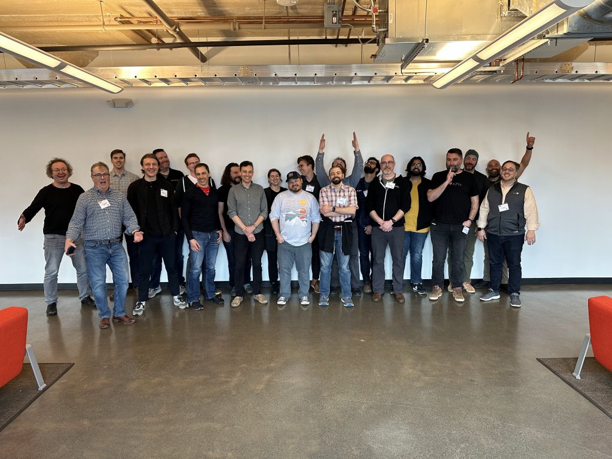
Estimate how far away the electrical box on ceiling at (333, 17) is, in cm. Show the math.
Endpoints: (332, 2), (332, 29)
Real size ≈ 26.9 cm
Size in the image = 29 - 2 = 27 px
Focal length ≈ 400 px
Depth = focal length × real size / size in the image = 400 × 26.9 / 27 = 398.5 cm
